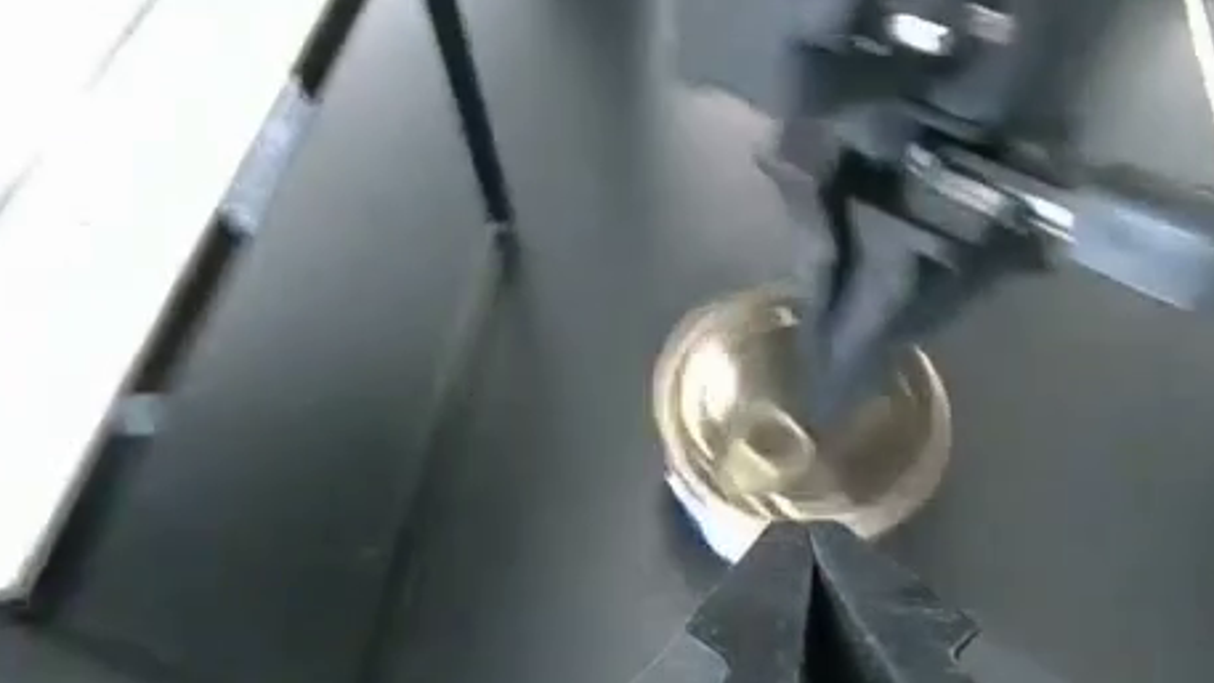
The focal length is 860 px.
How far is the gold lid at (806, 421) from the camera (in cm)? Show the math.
True size ~ 9.3 cm
Edge pixels: (660, 360), (939, 478)
Size in pixels = sqrt((939 - 660)**2 + (478 - 360)**2) = 303 px
Distance from the camera = focal length * true size / size in pixels = 860 * 9.3 / 303 = 26.4 cm
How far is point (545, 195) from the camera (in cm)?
35.7
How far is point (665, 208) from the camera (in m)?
0.357
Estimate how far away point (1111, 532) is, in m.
0.296
